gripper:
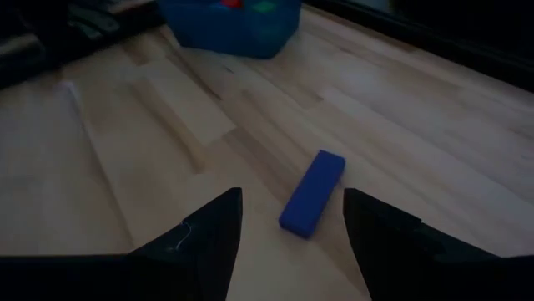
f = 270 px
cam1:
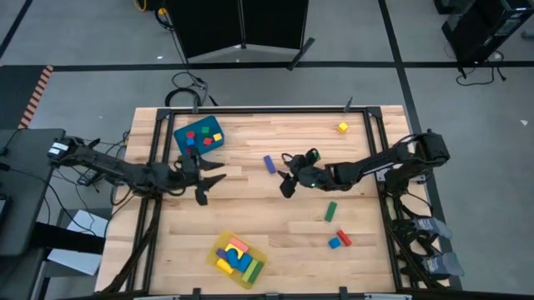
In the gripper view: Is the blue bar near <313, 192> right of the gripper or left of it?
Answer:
Right
